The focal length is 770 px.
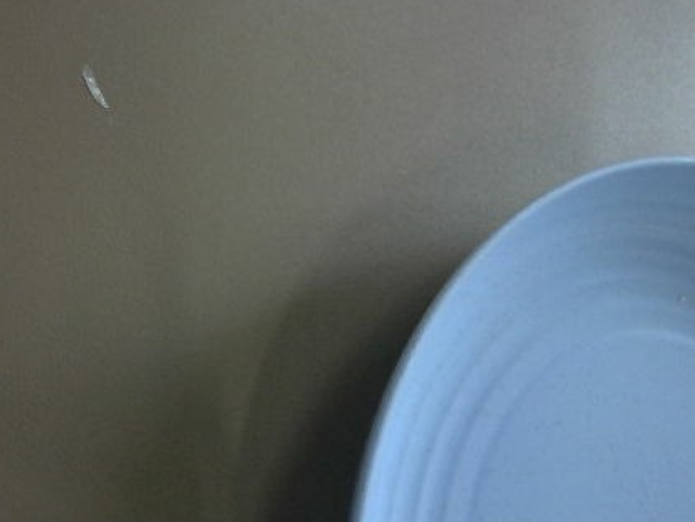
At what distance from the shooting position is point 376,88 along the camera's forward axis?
0.229 meters

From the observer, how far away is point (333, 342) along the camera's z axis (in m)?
0.212

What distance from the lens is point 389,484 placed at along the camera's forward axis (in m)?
0.183

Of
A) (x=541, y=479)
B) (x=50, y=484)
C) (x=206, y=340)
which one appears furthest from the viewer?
(x=541, y=479)

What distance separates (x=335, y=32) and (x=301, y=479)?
0.417 feet

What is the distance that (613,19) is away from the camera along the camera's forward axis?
27.4 cm

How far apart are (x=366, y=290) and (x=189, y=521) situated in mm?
76

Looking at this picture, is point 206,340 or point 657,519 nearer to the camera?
point 206,340

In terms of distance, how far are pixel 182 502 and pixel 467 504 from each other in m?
0.074

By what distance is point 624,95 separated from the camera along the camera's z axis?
27.1 centimetres

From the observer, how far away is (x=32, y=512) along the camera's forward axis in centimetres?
17.4

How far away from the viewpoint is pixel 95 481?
0.593ft

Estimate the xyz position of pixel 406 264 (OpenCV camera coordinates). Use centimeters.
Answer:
(1.7, 0.1, 22.5)

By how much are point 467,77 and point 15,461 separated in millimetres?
169

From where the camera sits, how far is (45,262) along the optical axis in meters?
0.183

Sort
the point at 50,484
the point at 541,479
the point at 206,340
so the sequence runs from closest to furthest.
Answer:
the point at 50,484 < the point at 206,340 < the point at 541,479

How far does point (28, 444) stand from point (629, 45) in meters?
0.232

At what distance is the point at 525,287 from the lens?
213 millimetres

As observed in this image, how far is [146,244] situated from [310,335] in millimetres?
50

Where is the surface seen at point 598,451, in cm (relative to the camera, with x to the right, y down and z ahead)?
(7.2, 5.5, 22.9)

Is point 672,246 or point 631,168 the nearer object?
point 631,168

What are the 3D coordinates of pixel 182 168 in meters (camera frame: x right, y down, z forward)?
(-0.044, -0.025, 0.201)

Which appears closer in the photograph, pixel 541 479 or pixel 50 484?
pixel 50 484
